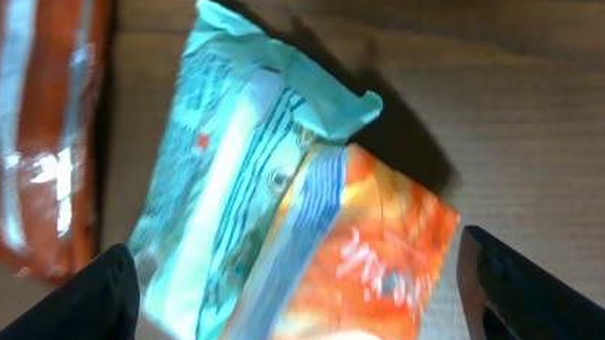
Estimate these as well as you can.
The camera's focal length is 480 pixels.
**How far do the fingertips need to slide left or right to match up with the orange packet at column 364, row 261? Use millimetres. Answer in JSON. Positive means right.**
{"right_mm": 22}

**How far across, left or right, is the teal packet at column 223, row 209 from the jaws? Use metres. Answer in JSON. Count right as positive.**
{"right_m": -0.020}

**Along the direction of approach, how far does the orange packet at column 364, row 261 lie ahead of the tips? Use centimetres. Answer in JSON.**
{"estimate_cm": 3.2}

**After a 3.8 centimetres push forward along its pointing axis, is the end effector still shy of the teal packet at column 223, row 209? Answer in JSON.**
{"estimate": true}

